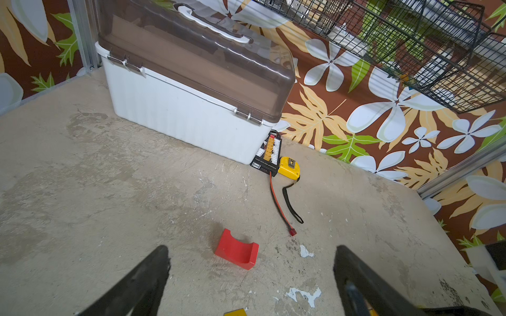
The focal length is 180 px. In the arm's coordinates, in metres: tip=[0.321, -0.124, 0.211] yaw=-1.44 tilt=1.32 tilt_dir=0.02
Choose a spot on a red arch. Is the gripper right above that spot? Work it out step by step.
Red arch: pixel (237, 250)
Going straight down, the gripper lands: below the image
Offset right in the image ~ 0.055 m
Offset up in the image ~ 0.079 m
Image right, in the arm's axes = (cos(yaw), sin(yaw)) = (cos(-1.44), sin(-1.44)) = (0.130, -0.991)
Image up, in the arm's axes = (-sin(yaw), cos(yaw)) = (0.991, 0.130)
Move = offset right * image right + offset up * image up = 0.055 * (0.130, -0.991) + 0.079 * (0.991, 0.130) = (0.085, -0.044) m
Target = tip + move = (0.321, -0.124) + (0.085, -0.044) = (0.406, -0.168) m
Distance to move = sqrt(0.085**2 + (-0.044)**2) = 0.096 m
Lined up (within 0.02 m)? 0.096 >= 0.02, so no
